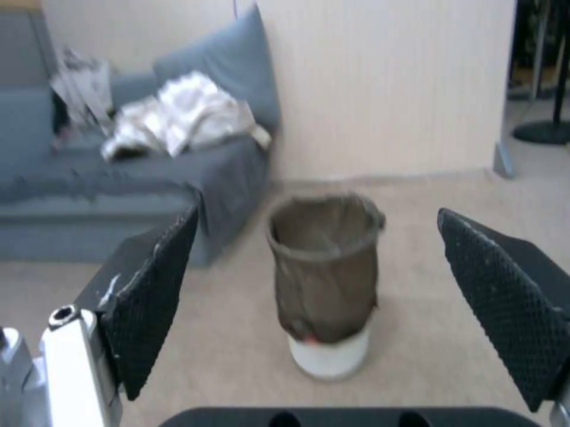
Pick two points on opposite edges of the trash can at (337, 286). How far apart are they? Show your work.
Actual size ≈ 20.5 cm
Opposite edges: (275, 292), (376, 283)
Apparent size = √((376 - 275)² + (292 - 283)²) = 101 px
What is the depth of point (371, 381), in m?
0.612
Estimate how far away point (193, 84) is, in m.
1.214
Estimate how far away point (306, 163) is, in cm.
163.6
